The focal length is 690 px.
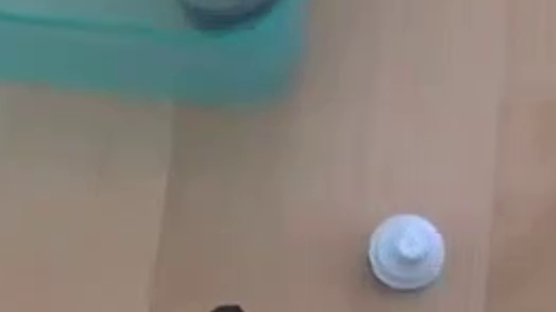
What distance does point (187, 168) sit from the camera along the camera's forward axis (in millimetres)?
203

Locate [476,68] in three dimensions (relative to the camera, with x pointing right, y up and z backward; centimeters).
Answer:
(5.8, 2.5, -20.1)

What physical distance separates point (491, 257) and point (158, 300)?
9.3 centimetres

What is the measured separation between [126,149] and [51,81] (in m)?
0.030

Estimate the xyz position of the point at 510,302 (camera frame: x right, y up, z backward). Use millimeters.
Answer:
(64, -40, -182)

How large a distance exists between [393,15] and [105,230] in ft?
0.340

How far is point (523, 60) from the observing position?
0.656ft

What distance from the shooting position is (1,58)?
0.209 m

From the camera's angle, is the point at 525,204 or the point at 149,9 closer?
the point at 525,204

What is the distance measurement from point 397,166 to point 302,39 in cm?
4.6

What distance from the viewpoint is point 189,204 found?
200 millimetres

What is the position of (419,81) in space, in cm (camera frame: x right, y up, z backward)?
(4.1, 2.1, -20.2)

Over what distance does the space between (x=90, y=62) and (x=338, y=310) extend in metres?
0.098

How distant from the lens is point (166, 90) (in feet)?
0.677

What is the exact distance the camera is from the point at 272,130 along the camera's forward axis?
7.99 inches

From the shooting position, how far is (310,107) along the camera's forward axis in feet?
0.668

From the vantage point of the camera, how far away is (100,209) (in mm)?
202

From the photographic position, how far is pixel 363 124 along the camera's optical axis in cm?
20.0
